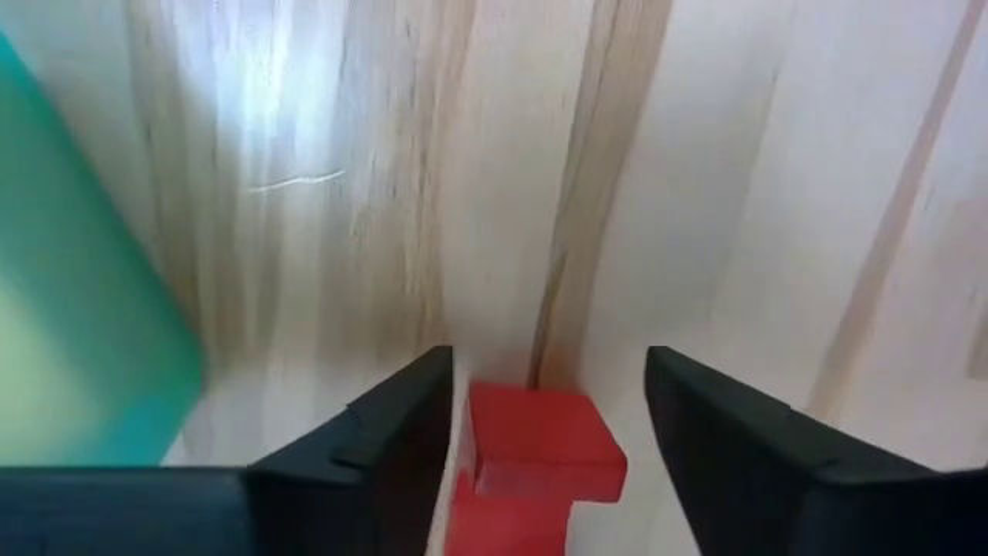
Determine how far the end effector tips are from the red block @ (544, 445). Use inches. 0.7 in
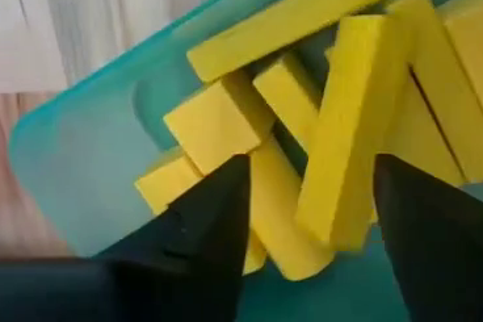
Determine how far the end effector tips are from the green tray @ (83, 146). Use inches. 6.1 in
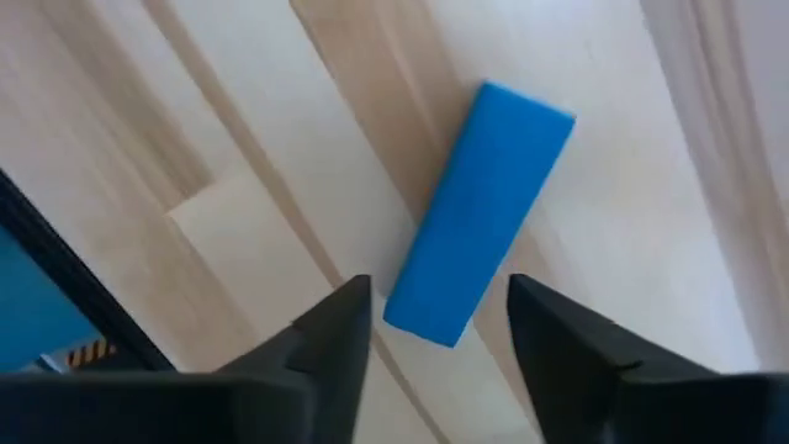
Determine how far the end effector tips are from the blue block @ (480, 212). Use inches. 1.3 in
